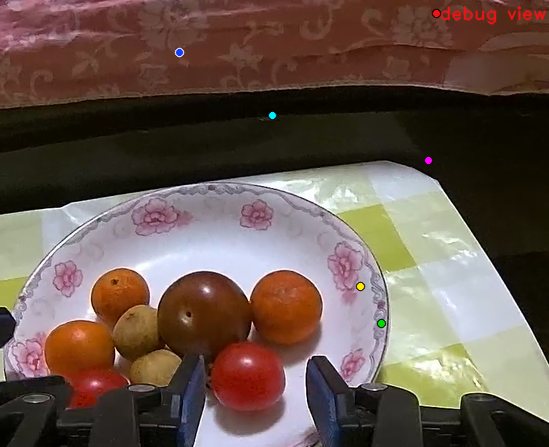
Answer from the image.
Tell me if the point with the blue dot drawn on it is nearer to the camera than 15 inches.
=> Yep.
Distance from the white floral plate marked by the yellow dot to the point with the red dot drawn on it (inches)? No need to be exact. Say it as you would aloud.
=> Eight inches.
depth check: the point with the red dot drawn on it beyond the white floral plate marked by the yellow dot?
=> Yep.
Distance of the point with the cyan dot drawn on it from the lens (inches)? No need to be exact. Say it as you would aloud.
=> Twelve inches.
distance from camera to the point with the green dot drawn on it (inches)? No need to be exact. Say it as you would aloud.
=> Eight inches.
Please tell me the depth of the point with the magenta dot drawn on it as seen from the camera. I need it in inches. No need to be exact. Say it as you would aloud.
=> Fourteen inches.
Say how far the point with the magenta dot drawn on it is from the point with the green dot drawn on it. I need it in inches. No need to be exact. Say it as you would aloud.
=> Seven inches.
